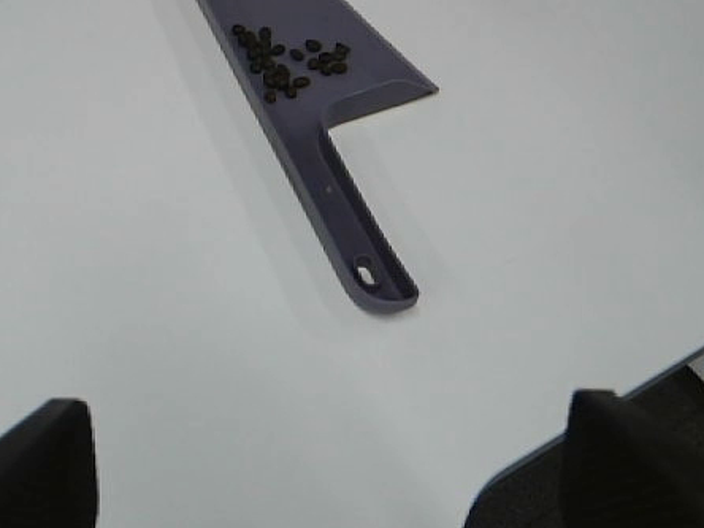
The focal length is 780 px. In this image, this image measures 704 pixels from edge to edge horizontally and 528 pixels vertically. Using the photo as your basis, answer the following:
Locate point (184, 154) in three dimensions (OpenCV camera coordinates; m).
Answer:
(-0.101, -0.066, 0.466)

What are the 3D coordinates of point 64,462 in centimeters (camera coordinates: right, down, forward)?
(-3.8, 2.6, 10.4)

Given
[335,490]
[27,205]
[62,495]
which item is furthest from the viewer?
[27,205]

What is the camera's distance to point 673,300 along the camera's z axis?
1.354ft

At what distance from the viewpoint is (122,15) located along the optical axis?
53.6 cm

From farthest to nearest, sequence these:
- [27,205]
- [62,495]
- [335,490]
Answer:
1. [27,205]
2. [335,490]
3. [62,495]

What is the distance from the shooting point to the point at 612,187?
0.455 meters

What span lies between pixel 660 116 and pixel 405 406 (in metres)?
0.255

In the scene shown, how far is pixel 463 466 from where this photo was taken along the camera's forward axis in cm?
35.8

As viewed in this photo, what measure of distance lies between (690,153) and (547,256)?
0.122 metres

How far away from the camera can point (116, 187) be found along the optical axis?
1.479ft

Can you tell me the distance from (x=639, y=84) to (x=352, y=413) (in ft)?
0.954

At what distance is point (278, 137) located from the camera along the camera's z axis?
1.462ft

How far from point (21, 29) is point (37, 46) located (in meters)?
0.022

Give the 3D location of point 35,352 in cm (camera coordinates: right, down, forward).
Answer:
(-16.0, 4.5, 39.3)

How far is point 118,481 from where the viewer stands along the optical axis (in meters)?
0.356

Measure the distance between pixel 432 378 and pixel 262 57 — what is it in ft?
0.811

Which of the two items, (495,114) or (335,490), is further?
(495,114)

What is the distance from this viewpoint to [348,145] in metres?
0.469

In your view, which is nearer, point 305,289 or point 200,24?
point 305,289

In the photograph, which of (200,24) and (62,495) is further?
(200,24)

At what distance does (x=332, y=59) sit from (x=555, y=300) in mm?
216

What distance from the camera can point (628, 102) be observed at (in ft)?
1.624
